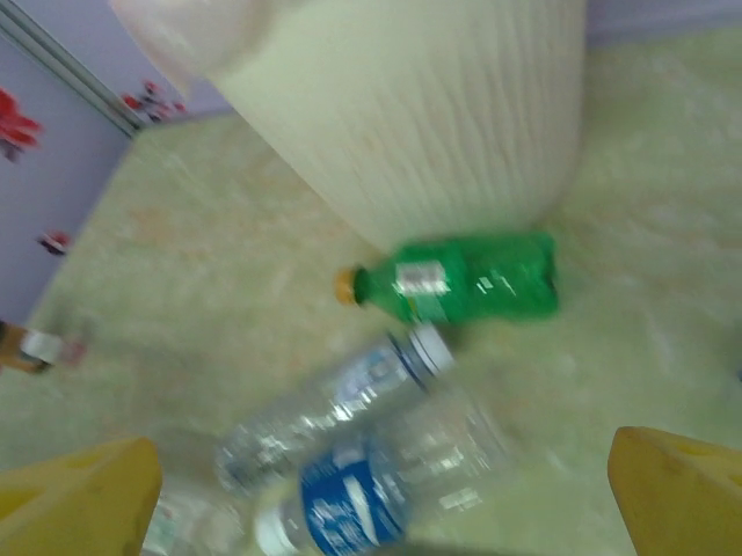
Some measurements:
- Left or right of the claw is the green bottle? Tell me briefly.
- In this image, the green bottle sits on the gripper's right.
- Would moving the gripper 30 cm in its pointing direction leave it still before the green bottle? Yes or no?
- No.
